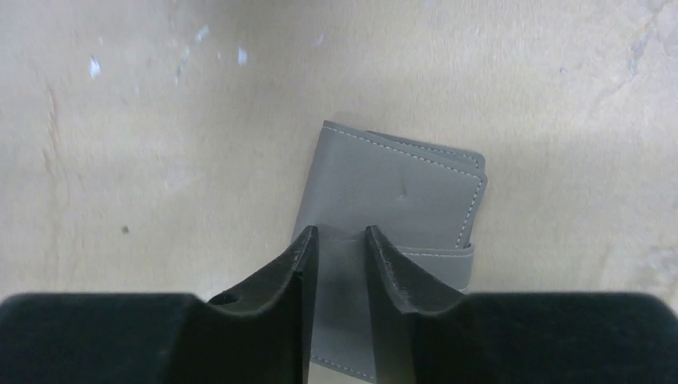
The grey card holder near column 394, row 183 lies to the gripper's right.
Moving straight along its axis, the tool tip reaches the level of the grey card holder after 2.6 centimetres.
